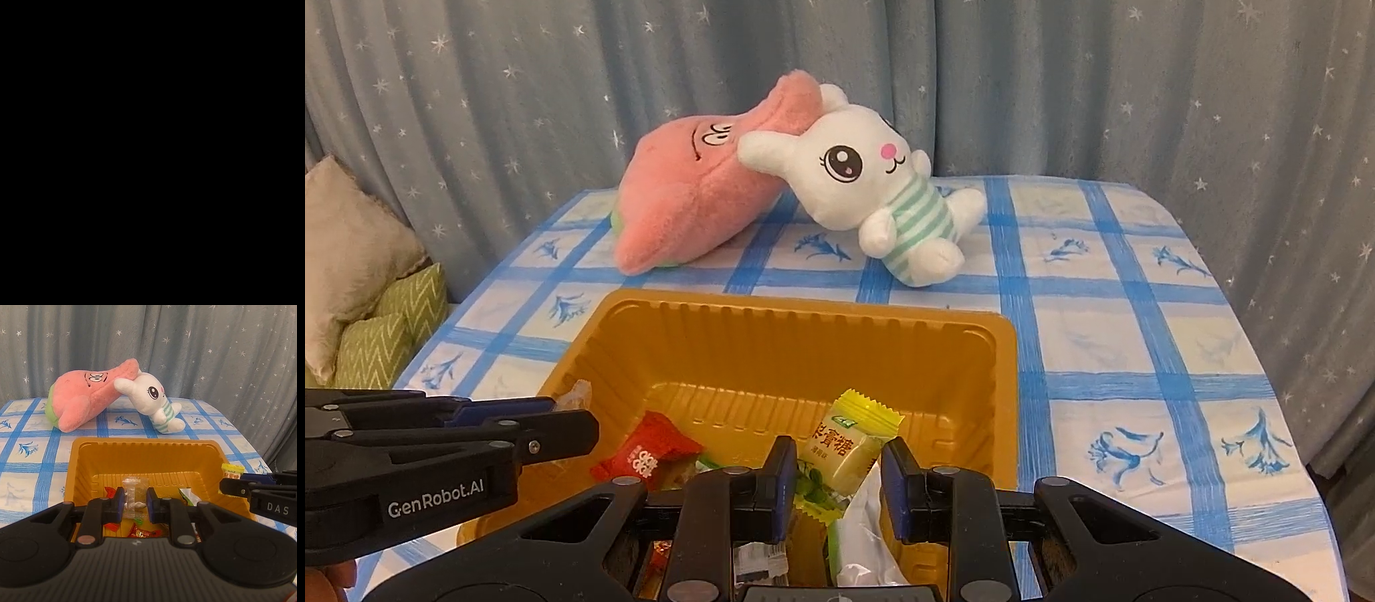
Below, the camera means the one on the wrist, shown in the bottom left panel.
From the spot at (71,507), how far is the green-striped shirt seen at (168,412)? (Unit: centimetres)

34.3 cm

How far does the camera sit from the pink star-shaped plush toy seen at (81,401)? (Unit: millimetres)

315 mm

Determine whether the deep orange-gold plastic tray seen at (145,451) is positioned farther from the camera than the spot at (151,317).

no

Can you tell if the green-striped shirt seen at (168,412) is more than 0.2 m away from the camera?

yes

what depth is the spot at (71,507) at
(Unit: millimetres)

88 mm

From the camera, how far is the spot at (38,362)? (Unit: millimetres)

435 mm

